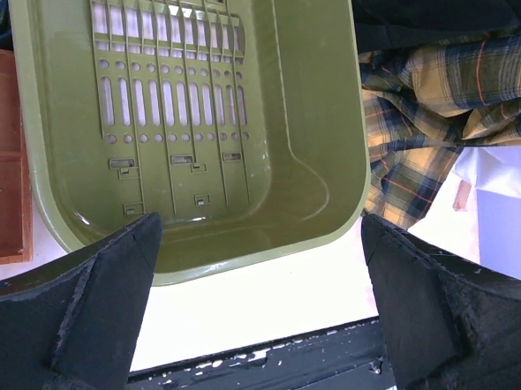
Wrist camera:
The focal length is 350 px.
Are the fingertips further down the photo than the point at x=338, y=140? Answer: yes
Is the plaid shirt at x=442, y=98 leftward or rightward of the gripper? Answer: right
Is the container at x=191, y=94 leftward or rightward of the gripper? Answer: left
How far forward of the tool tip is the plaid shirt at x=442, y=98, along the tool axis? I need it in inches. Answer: 9.8 inches
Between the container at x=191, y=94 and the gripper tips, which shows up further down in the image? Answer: the gripper tips
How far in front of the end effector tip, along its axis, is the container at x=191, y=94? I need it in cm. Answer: 24.9 centimeters
